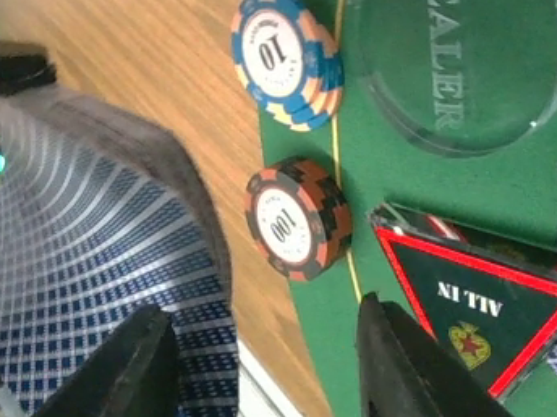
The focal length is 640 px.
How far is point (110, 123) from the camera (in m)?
0.102
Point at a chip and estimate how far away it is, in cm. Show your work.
Location: (298, 212)
Edge pixels: (266, 168), (331, 265)
Size in the image = sqrt((331 - 266)**2 + (265 - 168)**2) = 117 px
Real size ~ 3.7 cm
Depth = focal length * real size / size in the image = 640 * 3.7 / 117 = 20.2 cm
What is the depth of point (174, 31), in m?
0.259
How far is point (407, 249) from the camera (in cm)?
17.7
